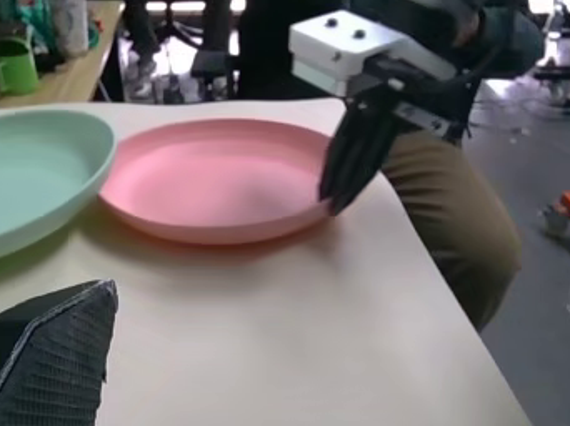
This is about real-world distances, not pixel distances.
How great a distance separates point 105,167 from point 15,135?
0.14 metres

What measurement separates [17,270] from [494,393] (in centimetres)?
28.6

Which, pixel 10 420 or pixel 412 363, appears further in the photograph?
pixel 412 363

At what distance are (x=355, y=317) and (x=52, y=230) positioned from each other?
0.20 metres

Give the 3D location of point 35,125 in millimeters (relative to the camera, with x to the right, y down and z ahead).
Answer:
(-206, -72, 547)

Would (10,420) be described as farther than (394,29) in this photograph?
No

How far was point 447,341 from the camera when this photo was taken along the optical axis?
1.159ft

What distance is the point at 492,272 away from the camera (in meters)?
0.97

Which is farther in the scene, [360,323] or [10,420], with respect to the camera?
[360,323]

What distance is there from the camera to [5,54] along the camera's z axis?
3.974 feet

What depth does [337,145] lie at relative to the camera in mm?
421

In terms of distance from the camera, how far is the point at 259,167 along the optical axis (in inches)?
21.15

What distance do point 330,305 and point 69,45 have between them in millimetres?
1204

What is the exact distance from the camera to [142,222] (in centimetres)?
42.5

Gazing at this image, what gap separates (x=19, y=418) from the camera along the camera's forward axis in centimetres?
6.9

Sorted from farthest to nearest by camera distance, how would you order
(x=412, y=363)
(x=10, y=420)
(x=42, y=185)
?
(x=42, y=185)
(x=412, y=363)
(x=10, y=420)

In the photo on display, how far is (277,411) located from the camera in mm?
305

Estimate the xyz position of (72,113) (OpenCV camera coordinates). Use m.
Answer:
(-0.172, -0.080, 0.536)

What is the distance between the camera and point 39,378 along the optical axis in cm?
7.5

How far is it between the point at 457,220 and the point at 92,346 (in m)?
0.92

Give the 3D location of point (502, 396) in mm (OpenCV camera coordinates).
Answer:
(106, 90, 316)

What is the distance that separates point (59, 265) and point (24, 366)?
358 mm

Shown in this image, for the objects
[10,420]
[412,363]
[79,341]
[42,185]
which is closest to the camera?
[10,420]
